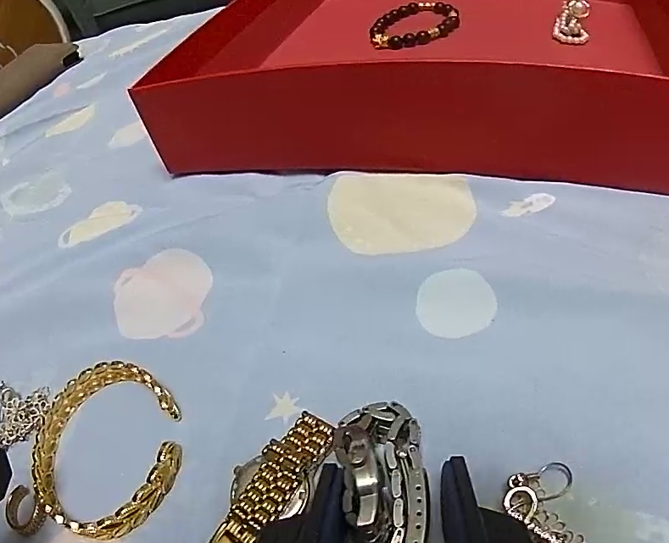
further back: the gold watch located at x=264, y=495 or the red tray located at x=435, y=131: The red tray.
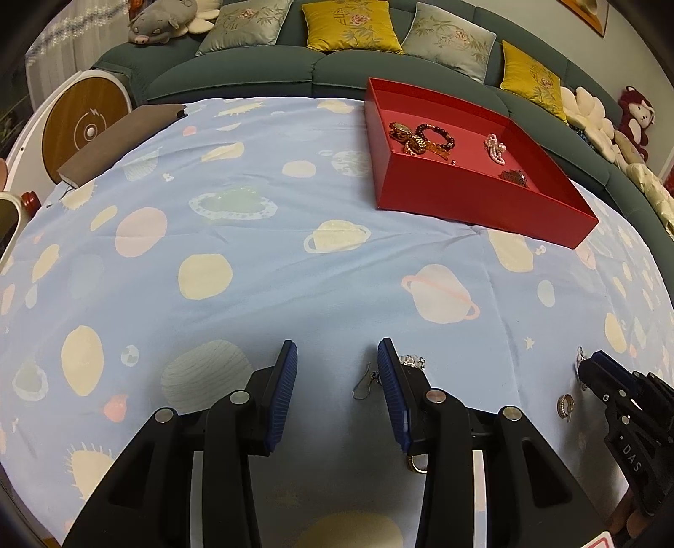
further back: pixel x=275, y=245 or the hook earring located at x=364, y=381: Pixel x=275, y=245.
